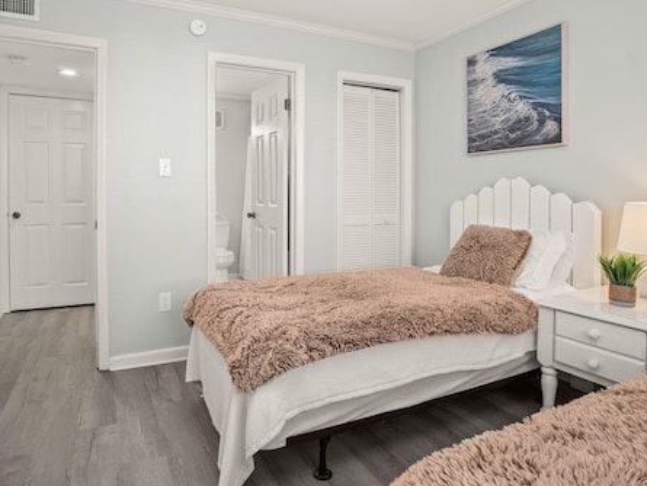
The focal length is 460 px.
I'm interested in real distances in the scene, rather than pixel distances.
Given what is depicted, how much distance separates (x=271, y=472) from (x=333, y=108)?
263 centimetres

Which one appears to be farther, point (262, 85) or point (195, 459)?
point (262, 85)

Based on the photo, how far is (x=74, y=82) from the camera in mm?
4198

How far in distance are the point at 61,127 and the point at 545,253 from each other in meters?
4.49

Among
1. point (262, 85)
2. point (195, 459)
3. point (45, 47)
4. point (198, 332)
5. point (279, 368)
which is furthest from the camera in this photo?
point (262, 85)

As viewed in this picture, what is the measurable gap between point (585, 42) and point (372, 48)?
1.62 meters

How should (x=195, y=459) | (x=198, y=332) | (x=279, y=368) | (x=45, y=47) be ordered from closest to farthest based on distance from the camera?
(x=279, y=368), (x=195, y=459), (x=198, y=332), (x=45, y=47)

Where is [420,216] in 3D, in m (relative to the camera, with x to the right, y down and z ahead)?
(0.84, -0.24, 4.01)

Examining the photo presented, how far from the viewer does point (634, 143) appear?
2.48 metres

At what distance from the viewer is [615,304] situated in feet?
7.23

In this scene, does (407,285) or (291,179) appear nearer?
(407,285)

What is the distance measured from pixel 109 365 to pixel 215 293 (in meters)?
1.22

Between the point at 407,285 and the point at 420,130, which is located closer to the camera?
the point at 407,285

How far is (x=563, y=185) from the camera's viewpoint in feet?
9.38

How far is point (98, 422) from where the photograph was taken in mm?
2332

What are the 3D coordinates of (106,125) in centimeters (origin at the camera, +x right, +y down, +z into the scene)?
(-140, -75, 289)

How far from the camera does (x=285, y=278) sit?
9.03ft

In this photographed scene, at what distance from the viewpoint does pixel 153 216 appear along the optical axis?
3.08 m

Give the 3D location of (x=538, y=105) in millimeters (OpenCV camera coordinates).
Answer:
(1366, -878, 2940)

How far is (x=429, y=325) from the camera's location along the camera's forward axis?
2.08 meters

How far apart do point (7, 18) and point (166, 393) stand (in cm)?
241

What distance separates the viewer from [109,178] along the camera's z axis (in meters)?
2.93

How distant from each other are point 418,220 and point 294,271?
3.96 ft
